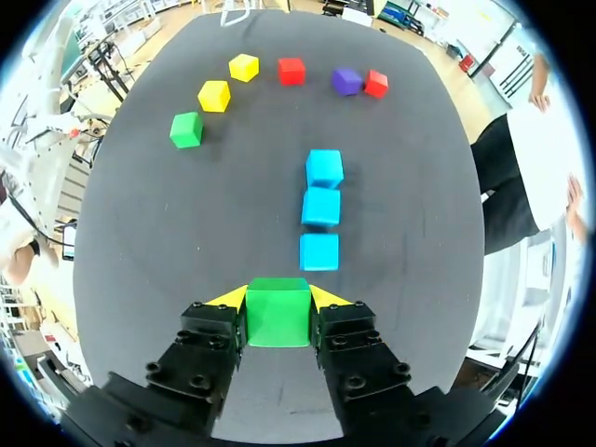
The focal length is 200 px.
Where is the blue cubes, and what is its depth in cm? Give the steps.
Position in the image: (321, 208)
Opposite edges: (302, 205), (340, 209)
Apparent size = sqrt((340 - 302)^2 + (209 - 205)^2) = 38 px
True size: about 3.4 cm
Depth = focal length * true size / apparent size = 200 * 3.4 / 38 = 17.9 cm
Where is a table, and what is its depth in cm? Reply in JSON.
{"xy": [187, 234], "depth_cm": 18.7}
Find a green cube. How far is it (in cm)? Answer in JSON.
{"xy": [277, 318], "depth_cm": 7.7}
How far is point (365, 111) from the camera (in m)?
0.23
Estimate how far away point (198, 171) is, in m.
0.20
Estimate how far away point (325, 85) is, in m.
0.23
